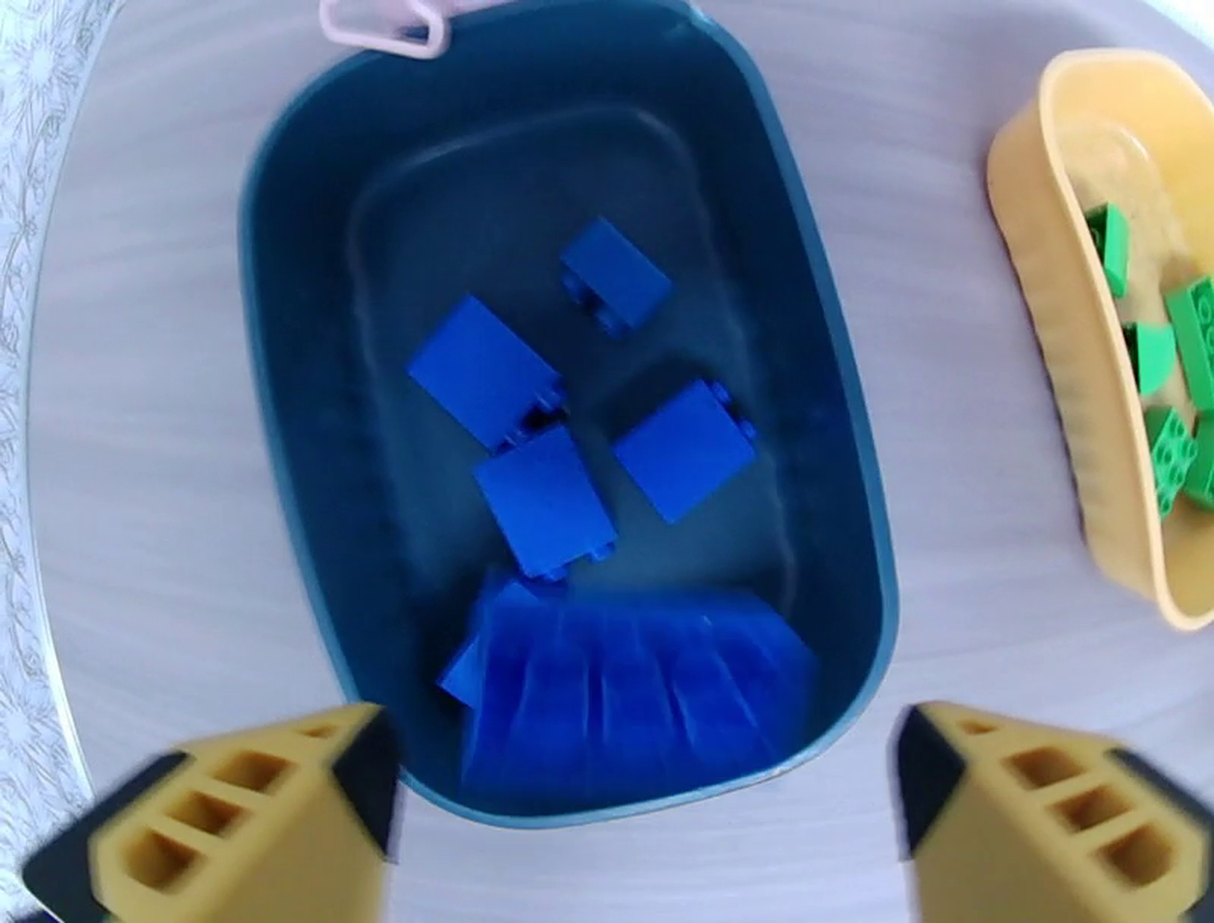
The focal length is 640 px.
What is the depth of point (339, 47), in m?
0.215
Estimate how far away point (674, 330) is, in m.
0.224
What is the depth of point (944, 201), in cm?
22.7
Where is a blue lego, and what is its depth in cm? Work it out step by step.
Location: (474, 366)
Edge pixels: (453, 414), (523, 341)
Apparent span = sqrt((523 - 453)^2 + (414 - 341)^2) = 101 px
Physical span ≈ 3.1 cm
Depth = focal length * physical span / apparent span = 640 * 3.1 / 101 = 19.6 cm
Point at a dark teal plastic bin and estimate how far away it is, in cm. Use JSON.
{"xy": [415, 184], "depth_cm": 21.7}
